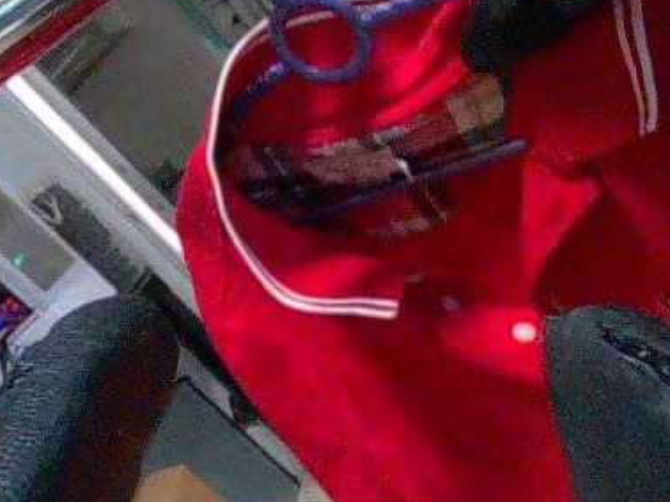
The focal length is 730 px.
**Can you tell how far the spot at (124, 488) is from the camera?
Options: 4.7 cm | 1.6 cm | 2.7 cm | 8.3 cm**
8.3 cm

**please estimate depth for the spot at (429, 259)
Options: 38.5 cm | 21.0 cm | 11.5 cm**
38.5 cm

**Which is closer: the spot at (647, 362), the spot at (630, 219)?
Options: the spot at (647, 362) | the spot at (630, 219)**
the spot at (647, 362)

